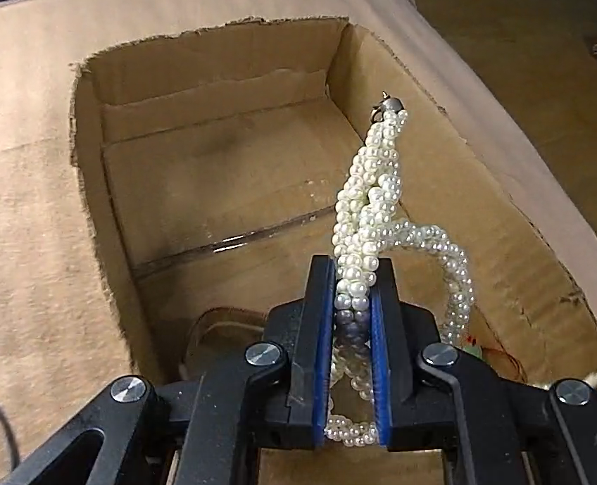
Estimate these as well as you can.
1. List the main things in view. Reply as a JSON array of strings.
["pearl bead necklace", "cardboard box", "black and blue robot gripper"]
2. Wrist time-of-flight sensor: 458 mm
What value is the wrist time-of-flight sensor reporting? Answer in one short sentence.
The wrist time-of-flight sensor reads 458 mm.
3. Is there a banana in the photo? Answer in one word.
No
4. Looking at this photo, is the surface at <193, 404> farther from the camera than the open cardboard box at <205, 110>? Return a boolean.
false
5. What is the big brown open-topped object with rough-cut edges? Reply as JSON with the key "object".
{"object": "cardboard box"}
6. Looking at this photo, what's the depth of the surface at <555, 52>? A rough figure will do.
roughly 108 cm
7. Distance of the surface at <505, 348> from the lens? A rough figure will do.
roughly 21 cm
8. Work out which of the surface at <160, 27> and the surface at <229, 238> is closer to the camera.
the surface at <229, 238>
